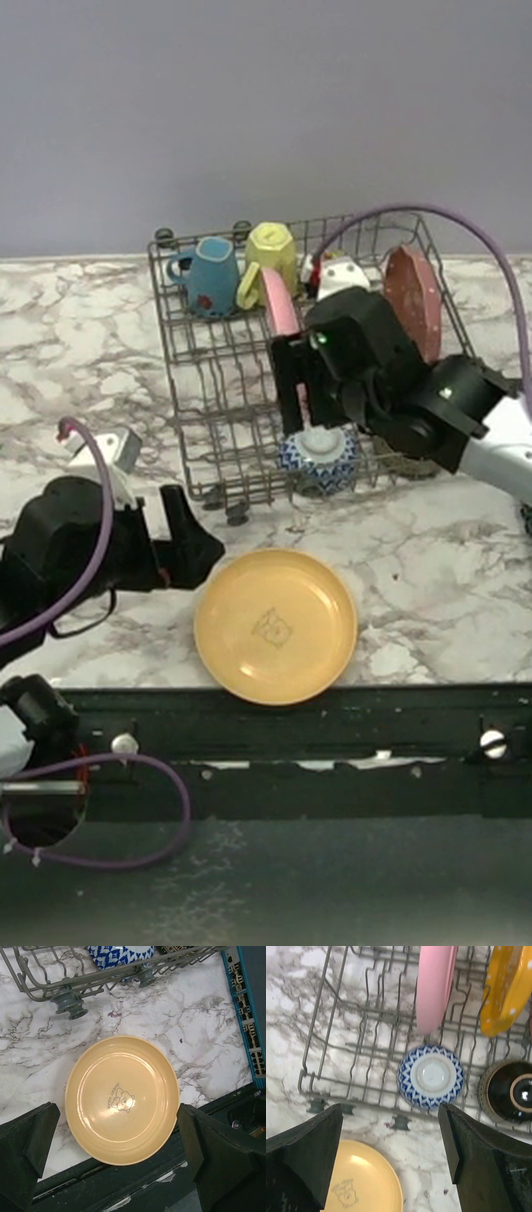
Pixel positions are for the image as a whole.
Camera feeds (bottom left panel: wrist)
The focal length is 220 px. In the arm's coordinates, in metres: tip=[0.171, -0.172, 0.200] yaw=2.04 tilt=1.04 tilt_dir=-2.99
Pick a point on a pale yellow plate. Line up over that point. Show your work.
Pale yellow plate: at (122, 1100)
Going straight down, the gripper lands at: (64, 1104)
Error right in the image: about 0.098 m
Error up in the image: about 0.005 m
Image right, in the arm's axes = (cos(yaw), sin(yaw)) = (cos(2.04), sin(2.04)) = (-0.452, 0.892)
Image up, in the arm's axes = (-sin(yaw), cos(yaw)) = (-0.892, -0.452)
Move = error right * image right + error up * image up = 0.098 * (-0.452, 0.892) + 0.005 * (-0.892, -0.452) = (-0.049, 0.085) m
New position = tip + move = (0.171, -0.172) + (-0.049, 0.085) = (0.122, -0.087) m
Length of the move = sqrt((-0.049)^2 + 0.085^2) = 0.098 m
Lined up before moving (within 0.02 m)? 0.098 >= 0.02, so no
